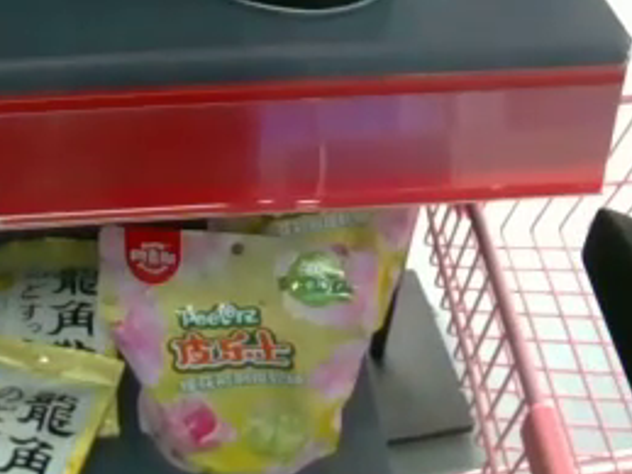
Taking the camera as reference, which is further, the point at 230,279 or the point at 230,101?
the point at 230,279

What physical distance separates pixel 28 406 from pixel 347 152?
0.413 m

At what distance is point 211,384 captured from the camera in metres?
0.507

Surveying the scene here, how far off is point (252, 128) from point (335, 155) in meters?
0.027

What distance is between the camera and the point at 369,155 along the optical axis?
24.7 centimetres

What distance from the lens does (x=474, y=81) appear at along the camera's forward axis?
24.3cm

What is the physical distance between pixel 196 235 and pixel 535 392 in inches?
8.14

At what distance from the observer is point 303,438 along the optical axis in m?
0.551

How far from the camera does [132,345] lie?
49.7 centimetres

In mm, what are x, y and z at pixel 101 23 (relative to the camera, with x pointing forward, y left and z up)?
(241, 67, 66)

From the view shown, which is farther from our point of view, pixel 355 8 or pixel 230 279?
pixel 230 279

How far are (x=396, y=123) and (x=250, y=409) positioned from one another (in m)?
0.319

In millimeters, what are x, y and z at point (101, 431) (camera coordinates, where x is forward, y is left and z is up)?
(570, 159, -143)

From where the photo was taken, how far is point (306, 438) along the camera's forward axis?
1.813 ft

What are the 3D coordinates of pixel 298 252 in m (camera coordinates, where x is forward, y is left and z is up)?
(0.488, 0.013, -0.010)

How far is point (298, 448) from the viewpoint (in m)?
0.554

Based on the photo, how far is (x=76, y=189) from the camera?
9.23 inches

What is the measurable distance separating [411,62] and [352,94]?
1.9 cm

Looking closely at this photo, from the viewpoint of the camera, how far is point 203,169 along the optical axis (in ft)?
0.787

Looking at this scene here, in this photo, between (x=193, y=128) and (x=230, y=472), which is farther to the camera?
(x=230, y=472)

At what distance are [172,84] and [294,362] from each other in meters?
0.301
